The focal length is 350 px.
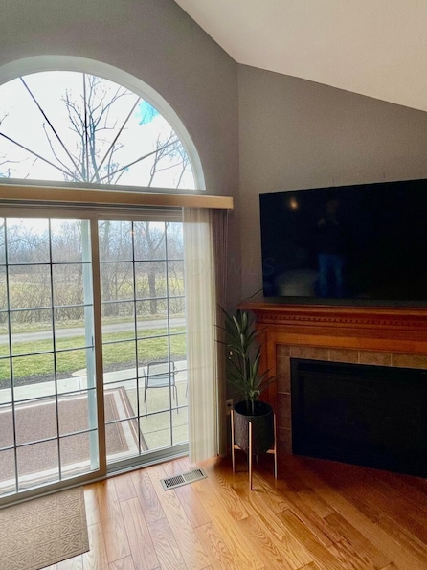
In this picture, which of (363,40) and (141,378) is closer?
(363,40)

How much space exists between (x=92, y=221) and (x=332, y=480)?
2545 mm

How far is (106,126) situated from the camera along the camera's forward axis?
8.45 feet

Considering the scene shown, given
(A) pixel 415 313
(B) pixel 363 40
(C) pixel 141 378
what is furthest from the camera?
(C) pixel 141 378

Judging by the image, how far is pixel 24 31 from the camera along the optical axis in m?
2.16

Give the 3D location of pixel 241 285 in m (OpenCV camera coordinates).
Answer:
(0.25, -0.01, 3.02)

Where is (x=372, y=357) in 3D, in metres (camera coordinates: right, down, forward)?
(1.21, 0.54, 2.66)

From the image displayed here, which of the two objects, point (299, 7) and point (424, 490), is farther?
point (424, 490)

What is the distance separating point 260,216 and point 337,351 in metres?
1.23

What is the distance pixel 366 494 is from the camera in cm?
243

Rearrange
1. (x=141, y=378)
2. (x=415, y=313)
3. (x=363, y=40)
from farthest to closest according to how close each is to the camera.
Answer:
1. (x=141, y=378)
2. (x=415, y=313)
3. (x=363, y=40)

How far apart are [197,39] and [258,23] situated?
68 cm

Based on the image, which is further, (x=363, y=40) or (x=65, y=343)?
(x=65, y=343)

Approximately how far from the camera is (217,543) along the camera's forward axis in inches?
80.9

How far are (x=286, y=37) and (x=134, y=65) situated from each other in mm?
1108

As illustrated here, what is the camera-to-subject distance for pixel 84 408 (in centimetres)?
265

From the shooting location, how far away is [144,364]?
2.83 metres

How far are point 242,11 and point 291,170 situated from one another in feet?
3.76

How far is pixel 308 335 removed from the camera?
2.78 m

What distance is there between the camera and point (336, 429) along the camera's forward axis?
9.30 ft

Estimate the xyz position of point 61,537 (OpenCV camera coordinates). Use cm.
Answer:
(-89, 148, 213)

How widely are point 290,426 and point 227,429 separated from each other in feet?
1.73

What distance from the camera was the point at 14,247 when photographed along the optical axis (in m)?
2.33
